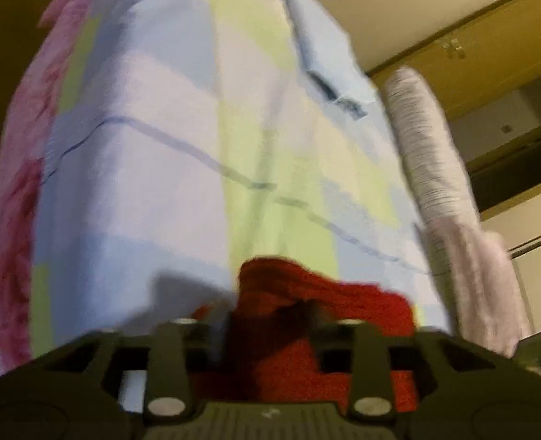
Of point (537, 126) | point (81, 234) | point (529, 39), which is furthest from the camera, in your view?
point (537, 126)

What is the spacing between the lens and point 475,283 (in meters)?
0.671

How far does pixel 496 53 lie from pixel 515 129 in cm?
127.9

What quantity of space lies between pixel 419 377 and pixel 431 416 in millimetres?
25

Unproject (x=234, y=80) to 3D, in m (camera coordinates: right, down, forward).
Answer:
(-0.035, -0.133, 0.321)

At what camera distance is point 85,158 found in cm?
18.6

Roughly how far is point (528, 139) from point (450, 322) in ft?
9.214

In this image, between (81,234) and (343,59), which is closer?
(81,234)

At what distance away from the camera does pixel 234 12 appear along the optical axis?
0.388 m

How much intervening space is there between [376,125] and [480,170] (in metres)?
2.570

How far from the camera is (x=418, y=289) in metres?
0.610

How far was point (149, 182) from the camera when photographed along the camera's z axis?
0.200 m

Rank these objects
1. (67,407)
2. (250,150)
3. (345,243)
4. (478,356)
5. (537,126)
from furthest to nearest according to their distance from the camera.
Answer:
(537,126) → (345,243) → (250,150) → (478,356) → (67,407)

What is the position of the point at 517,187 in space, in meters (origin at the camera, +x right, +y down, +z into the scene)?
(2.115, -0.285, 2.509)

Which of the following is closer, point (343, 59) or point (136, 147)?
point (136, 147)

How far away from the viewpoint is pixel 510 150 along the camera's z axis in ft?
8.635

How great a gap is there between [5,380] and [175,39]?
0.283 m

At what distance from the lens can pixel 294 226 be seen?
1.037 ft

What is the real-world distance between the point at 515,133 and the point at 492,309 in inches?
106.41

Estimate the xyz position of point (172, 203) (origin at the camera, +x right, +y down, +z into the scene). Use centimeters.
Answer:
(-5.9, -1.0, 20.9)

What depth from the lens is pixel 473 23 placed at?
144.3 centimetres

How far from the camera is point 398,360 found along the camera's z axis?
0.090m

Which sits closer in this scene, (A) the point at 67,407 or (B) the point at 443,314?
(A) the point at 67,407
